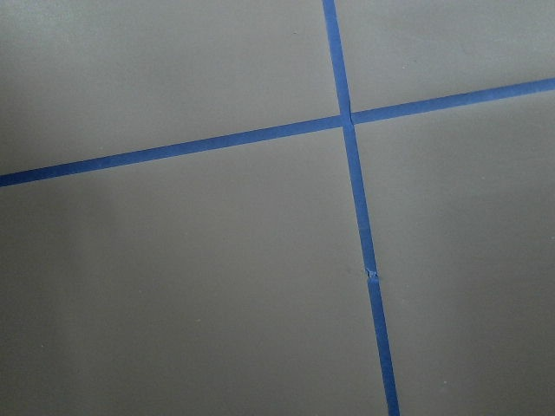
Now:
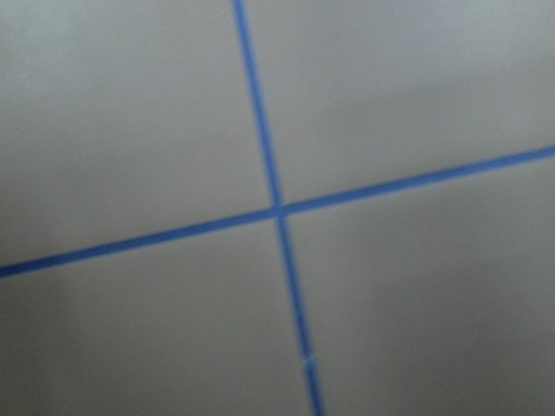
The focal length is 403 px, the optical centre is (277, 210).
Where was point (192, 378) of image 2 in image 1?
[246, 291]
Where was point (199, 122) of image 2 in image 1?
[265, 19]
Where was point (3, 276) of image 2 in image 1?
[50, 178]
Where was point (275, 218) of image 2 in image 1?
[343, 125]
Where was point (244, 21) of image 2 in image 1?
out of view
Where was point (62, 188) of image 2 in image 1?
[115, 86]
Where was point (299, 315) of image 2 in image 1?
[361, 232]
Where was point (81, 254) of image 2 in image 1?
[133, 157]
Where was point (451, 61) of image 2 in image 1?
out of view
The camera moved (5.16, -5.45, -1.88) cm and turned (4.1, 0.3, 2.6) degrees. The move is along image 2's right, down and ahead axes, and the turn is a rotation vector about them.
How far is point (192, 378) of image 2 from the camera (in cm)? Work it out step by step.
Same point in image 1: (246, 291)
Lens distortion: small
With the camera's turn undone = (246, 291) rotated by (-4.1, -0.3, -2.6) degrees = (248, 323)
Shift in x = 248 - 192 = 56 px
Pixels from centre = 248 - 277 = -29 px
Depth = (focal length * move right - pixels from centre * move ahead) / shift = (403 * 5.16 - (-29) * (-1.88)) / 56 = (2079.48 - 54.52) / 56 = 2024.96 / 56 = 36.2 cm
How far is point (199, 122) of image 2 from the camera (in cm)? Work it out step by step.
Same point in image 1: (265, 19)
Lens distortion: small
With the camera's turn undone = (265, 19) rotated by (-4.1, -0.3, -2.6) degrees = (256, 54)
Shift in y = 54 - 122 = -68 px
Pixels from centre = 54 - 210 = -156 px
Depth = (focal length * move down - pixels from centre * move ahead) / shift = (403 * (-5.45) - (-156) * (-1.88)) / (-68) = (-2196.35 - 293.28) / (-68) = -2489.63 / (-68) = 36.6 cm
